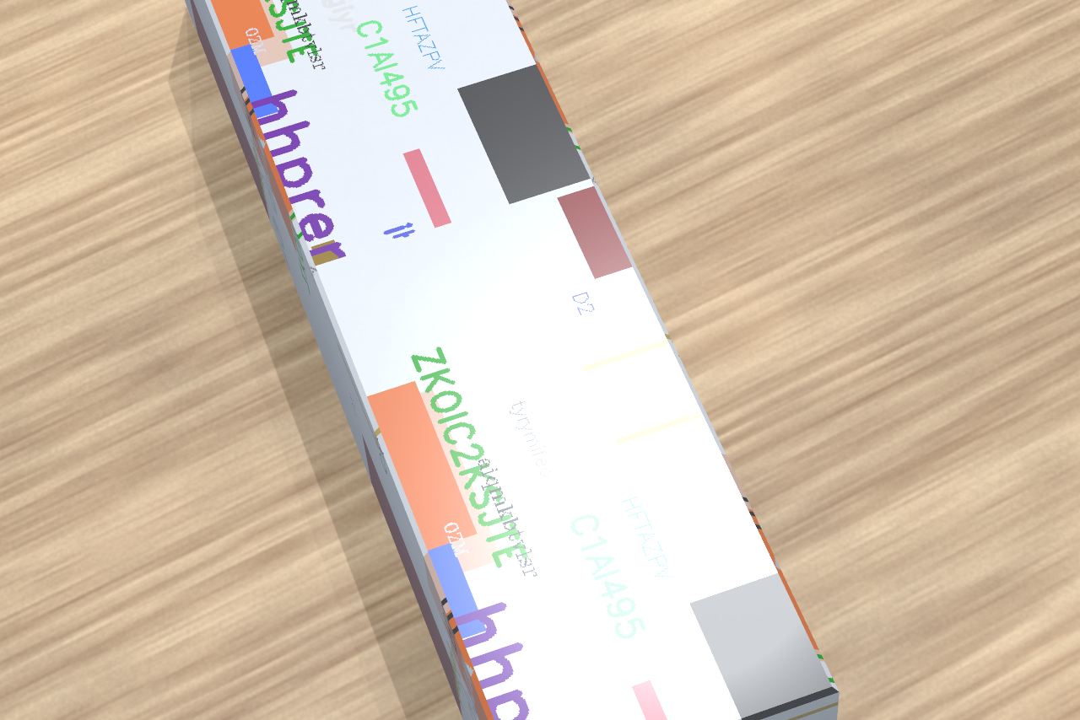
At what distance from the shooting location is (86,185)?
50.7cm

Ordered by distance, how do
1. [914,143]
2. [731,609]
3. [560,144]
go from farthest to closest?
[914,143] > [560,144] > [731,609]

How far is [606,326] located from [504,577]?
1.85 inches

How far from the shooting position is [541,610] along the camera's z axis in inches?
16.24

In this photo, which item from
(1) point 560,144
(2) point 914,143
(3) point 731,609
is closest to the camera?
(3) point 731,609

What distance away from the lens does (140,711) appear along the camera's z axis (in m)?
0.447

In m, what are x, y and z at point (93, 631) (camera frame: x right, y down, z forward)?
(-0.072, 0.044, 0.455)

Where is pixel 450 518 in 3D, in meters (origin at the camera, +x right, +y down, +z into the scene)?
(-0.013, 0.024, 0.422)

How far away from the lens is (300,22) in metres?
0.479

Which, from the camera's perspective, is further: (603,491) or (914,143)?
(914,143)

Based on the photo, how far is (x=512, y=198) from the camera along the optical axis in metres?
0.455

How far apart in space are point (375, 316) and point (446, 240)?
1.8 centimetres

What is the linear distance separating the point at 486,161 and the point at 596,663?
0.094 meters

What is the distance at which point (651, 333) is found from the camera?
0.439 m

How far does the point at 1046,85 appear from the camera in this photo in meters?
0.508

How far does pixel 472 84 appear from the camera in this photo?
0.469m

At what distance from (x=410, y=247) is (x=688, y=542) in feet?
0.230

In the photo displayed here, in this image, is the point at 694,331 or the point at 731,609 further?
the point at 694,331

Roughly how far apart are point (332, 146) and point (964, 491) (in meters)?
0.118

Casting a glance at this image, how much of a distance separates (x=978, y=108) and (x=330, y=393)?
12.8 centimetres

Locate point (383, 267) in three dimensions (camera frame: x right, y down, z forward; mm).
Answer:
(-25, -15, 449)

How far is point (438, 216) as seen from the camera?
0.454 m

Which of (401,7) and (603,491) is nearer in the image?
(603,491)
